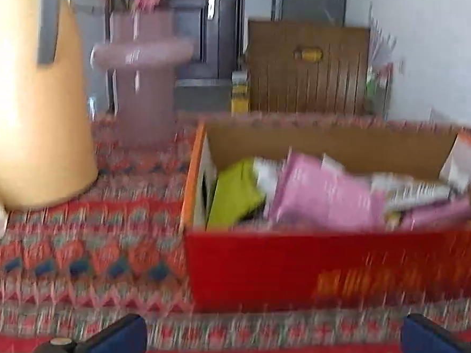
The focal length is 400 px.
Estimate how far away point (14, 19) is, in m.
0.294
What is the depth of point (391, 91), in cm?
205.9
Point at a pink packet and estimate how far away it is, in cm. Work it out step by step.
Pixel: (319, 195)
Edges: (277, 185), (383, 212)
Apparent size = √((383 - 277)² + (212 - 185)²) = 109 px
True size ≈ 8.5 cm
Distance = focal length · true size / apparent size = 400 · 8.5 / 109 = 31.2 cm
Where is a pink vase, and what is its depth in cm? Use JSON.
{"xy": [144, 53], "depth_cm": 46.9}
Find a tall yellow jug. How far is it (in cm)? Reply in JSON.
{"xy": [34, 120], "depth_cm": 34.8}
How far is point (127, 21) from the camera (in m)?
0.458
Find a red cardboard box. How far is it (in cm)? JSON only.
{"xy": [239, 269], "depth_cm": 25.8}
